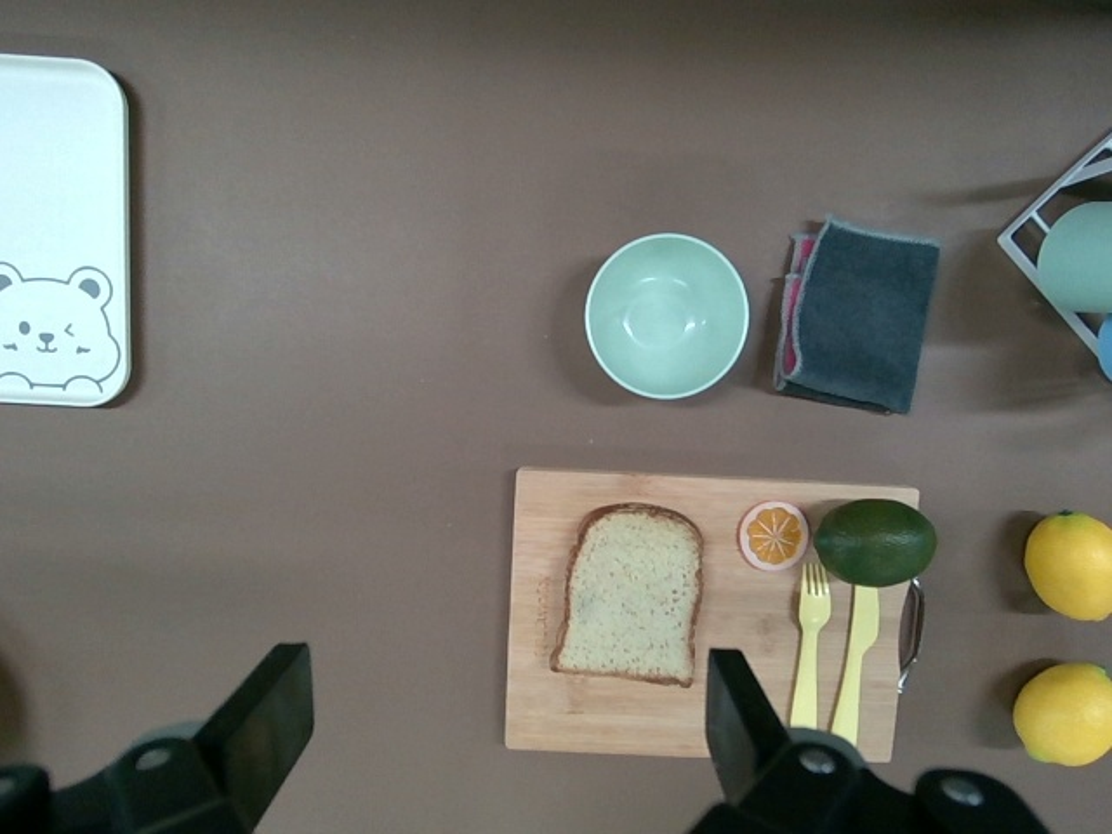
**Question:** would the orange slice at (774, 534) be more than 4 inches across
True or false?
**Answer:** false

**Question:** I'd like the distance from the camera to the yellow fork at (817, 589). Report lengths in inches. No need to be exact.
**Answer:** around 21 inches

